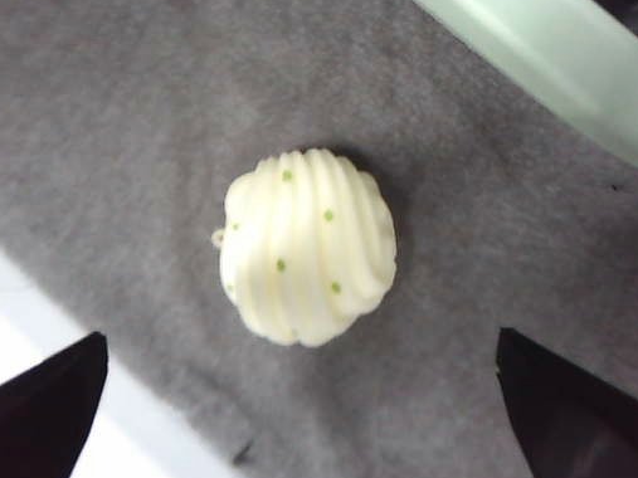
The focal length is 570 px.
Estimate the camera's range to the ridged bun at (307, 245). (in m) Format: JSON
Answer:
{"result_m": 0.157}
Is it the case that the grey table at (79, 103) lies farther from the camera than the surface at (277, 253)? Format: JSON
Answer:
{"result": true}
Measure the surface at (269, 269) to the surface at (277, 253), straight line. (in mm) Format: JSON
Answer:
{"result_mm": 5}
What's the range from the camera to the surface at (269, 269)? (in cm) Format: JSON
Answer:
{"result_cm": 15.9}
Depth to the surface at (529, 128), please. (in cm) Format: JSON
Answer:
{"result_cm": 17.4}
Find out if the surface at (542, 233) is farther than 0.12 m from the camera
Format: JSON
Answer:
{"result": true}
